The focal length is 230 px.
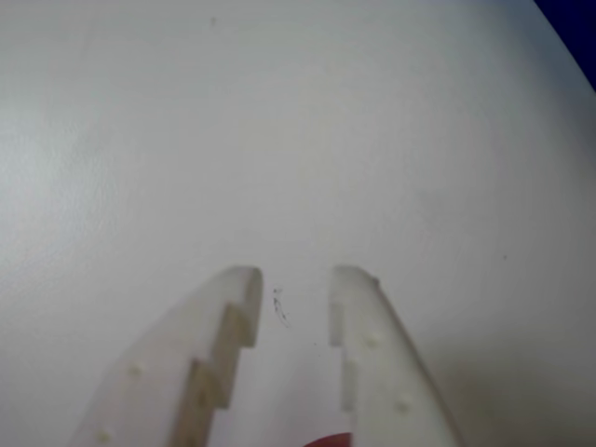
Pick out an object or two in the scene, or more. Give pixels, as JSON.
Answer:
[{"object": "blue box", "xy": [571, 36]}, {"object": "red roll", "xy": [327, 440]}]

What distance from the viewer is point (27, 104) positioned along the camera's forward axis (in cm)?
24.2

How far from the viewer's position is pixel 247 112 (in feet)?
0.816
